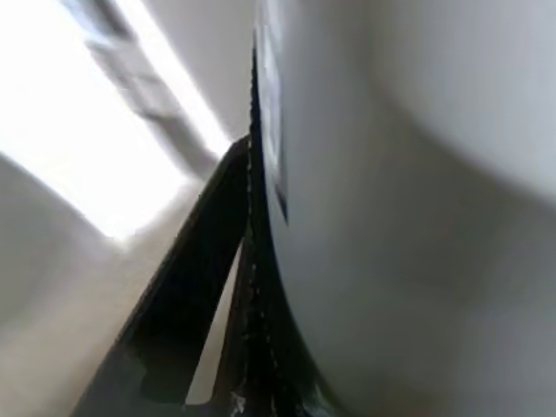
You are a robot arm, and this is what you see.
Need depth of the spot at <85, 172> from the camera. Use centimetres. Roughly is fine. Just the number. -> 40
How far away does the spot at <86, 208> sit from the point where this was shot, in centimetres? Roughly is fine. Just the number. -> 40
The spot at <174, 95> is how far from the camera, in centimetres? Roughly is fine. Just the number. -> 40
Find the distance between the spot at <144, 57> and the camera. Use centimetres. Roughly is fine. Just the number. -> 39
